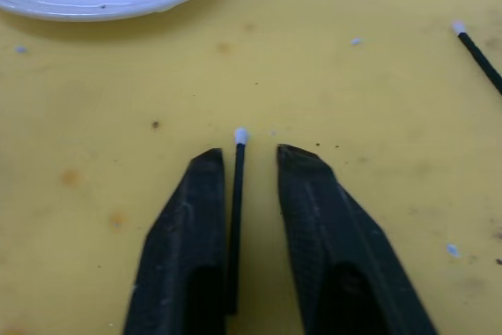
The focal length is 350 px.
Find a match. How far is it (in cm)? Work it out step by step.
Position in the image: (237, 202)
Edges: (230, 316), (241, 128)
Apparent size = sqrt((241 - 230)^2 + (316 - 128)^2) = 188 px
True size ≈ 5.4 cm
Distance from the camera = focal length * true size / apparent size = 350 * 5.4 / 188 = 10.1 cm
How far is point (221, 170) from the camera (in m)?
0.09
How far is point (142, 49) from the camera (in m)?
0.13
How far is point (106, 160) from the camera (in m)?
0.10
